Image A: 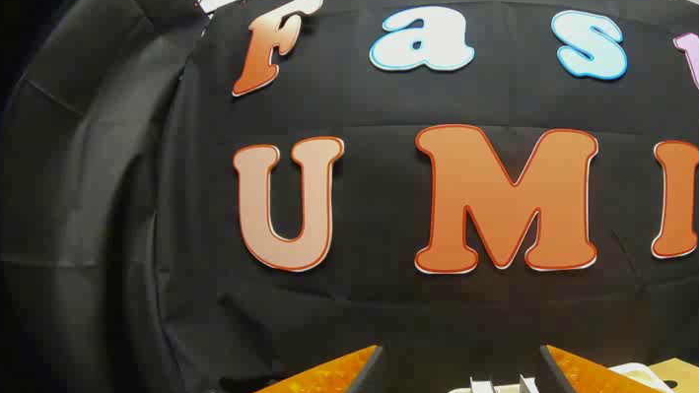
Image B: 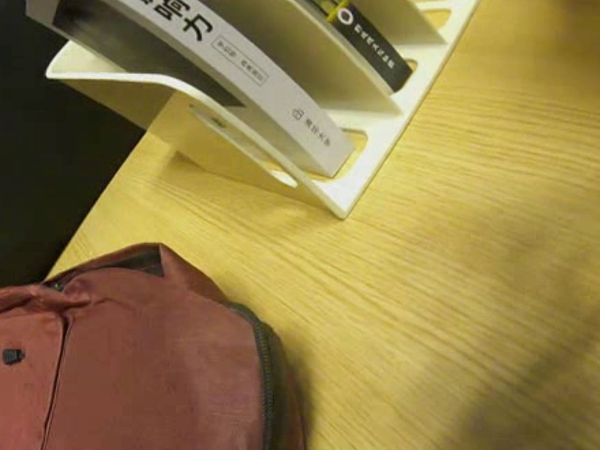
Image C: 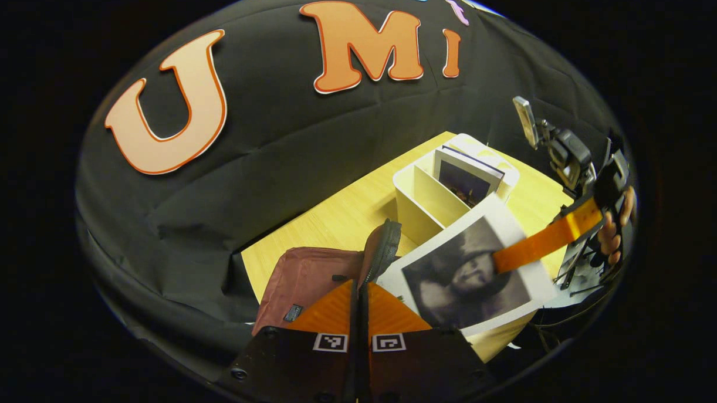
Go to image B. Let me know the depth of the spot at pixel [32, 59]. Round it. Roughly 0.46 meters.
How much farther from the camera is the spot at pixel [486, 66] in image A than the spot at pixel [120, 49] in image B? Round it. 0.29 meters.
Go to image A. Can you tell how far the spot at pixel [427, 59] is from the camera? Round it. Roughly 0.60 meters.
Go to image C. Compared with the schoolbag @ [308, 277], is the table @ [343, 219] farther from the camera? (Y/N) Y.
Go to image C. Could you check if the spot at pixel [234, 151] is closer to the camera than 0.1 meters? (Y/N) N.
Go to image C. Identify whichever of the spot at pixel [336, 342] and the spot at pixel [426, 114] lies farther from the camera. The spot at pixel [426, 114].
